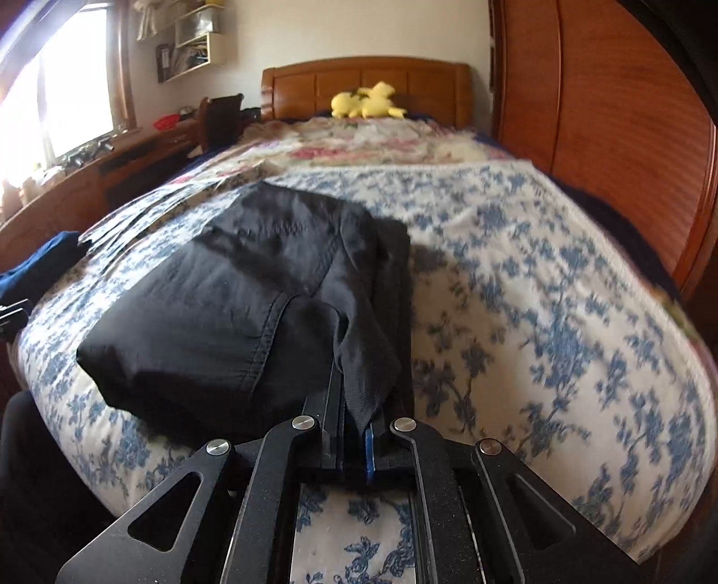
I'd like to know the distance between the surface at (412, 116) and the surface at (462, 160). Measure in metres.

0.904 m

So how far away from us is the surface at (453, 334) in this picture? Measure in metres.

0.249 m

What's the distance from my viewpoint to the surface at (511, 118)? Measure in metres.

1.015 m

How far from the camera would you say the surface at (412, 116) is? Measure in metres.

1.338 m

